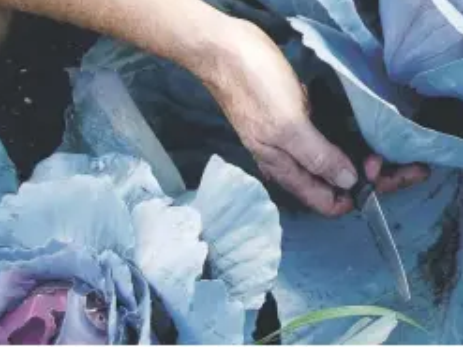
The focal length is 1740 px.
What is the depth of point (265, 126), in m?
1.23
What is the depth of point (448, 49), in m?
1.22
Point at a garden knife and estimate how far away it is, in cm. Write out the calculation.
Location: (368, 199)
Endpoints: (340, 122), (407, 299)
Span in the image = sqrt((407 - 340)^2 + (299 - 122)^2) = 189 px
True span ≈ 14.0 cm
Distance = focal length * true span / span in the image = 1740 * 14.0 / 189 = 128.9 cm
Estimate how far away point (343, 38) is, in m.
1.27
